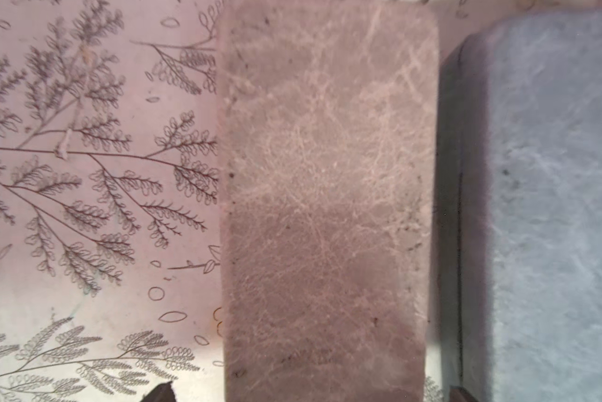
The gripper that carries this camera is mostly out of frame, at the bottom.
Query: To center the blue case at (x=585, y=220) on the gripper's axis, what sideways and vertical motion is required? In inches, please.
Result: right: 3.2 and up: 1.8
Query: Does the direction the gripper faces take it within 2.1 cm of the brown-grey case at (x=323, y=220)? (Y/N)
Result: N
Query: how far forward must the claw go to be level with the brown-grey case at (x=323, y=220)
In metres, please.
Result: 0.023
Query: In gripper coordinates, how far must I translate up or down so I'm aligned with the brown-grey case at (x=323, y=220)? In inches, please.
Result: up: 1.8
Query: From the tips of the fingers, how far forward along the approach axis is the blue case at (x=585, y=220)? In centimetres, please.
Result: 2.3
